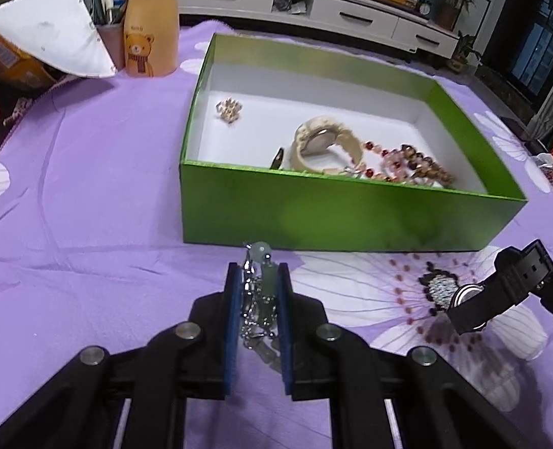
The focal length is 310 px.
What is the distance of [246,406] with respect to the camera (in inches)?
5.99

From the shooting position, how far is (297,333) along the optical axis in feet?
0.271

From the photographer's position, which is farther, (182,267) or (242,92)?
(242,92)

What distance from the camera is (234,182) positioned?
6.39 inches

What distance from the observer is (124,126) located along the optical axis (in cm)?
26.2

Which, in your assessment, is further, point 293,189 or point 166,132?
point 166,132

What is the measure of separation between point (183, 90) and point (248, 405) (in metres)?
0.317

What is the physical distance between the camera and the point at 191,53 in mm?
384

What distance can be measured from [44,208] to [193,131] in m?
0.132

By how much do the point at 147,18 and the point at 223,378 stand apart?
357 mm

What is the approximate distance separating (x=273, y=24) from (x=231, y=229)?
6.052 ft

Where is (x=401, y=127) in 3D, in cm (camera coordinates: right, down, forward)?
(16.1, -12.1, 36.3)

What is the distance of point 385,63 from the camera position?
307mm

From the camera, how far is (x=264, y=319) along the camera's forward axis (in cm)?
11.7

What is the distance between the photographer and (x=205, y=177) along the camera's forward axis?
159mm

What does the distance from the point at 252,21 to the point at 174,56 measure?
1582 millimetres

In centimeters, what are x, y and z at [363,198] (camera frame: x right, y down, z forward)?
(5.2, -1.5, 18.0)

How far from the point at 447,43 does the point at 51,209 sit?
8.311ft

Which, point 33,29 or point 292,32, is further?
point 292,32

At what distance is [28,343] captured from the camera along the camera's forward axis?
0.134 meters

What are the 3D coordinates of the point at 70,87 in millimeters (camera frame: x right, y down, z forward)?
(-245, -158, 284)

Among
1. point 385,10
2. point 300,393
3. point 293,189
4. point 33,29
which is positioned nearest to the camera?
point 300,393

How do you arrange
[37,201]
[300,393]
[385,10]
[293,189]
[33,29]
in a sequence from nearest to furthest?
[300,393] < [293,189] < [37,201] < [33,29] < [385,10]
